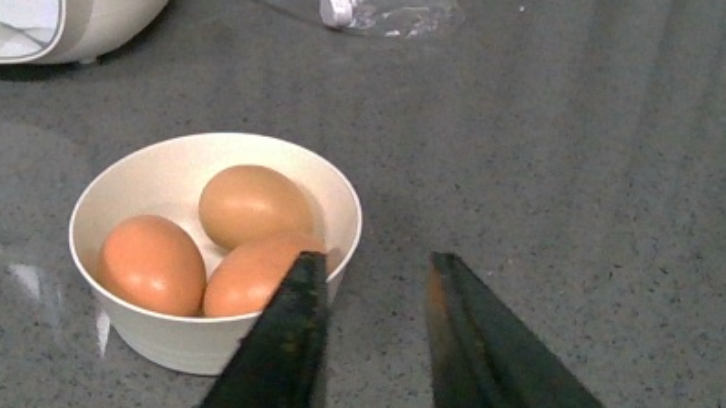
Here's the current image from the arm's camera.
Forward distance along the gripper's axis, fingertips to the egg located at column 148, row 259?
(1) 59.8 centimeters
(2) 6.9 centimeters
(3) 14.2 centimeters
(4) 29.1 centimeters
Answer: (3)
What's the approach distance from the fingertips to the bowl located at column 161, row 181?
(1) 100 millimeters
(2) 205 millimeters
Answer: (2)
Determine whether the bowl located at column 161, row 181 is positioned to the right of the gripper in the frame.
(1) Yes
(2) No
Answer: (2)
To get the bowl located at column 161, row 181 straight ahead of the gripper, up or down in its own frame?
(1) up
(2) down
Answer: (2)
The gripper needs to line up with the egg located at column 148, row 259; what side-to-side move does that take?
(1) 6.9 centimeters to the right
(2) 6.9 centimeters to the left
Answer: (2)
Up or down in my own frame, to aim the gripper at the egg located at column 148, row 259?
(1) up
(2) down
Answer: (2)
